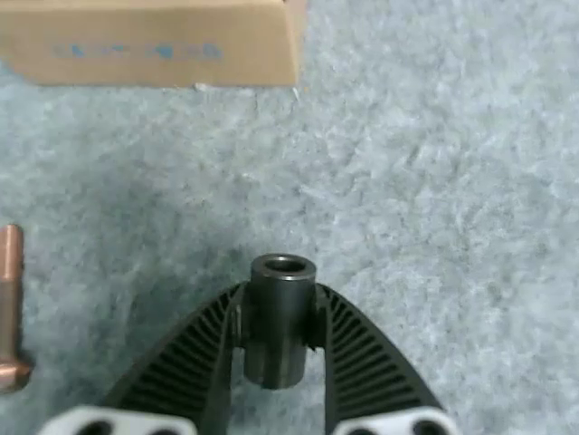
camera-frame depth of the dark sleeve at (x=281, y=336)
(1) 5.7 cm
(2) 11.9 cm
2

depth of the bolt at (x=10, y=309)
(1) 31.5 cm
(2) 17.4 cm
2

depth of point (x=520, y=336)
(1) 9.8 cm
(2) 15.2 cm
2

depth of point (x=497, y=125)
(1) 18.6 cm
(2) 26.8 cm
1

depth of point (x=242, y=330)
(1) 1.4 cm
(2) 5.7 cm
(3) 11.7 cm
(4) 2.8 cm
3

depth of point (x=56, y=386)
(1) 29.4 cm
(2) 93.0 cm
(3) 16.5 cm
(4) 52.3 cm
3

